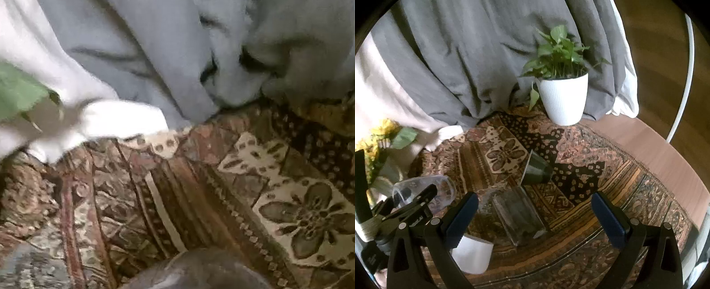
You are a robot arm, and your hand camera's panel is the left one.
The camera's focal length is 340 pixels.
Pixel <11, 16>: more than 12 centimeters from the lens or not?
Yes
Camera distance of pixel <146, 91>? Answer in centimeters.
About 42.8 centimeters
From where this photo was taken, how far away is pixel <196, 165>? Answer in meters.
About 0.395 meters
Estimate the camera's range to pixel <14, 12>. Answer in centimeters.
About 28.4 centimeters
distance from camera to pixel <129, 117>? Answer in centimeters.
About 41.0 centimeters
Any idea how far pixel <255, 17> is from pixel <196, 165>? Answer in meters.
About 0.184 meters
